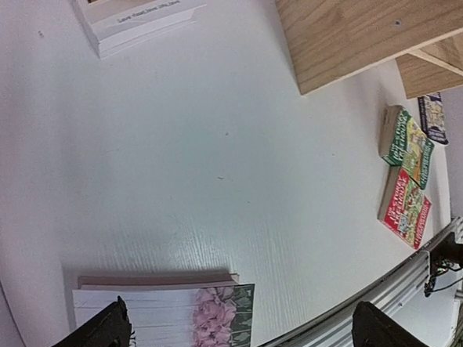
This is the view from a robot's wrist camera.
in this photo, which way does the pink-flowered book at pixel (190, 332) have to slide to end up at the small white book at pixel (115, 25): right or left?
Left.

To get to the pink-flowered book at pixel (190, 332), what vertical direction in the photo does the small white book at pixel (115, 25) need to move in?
Down.

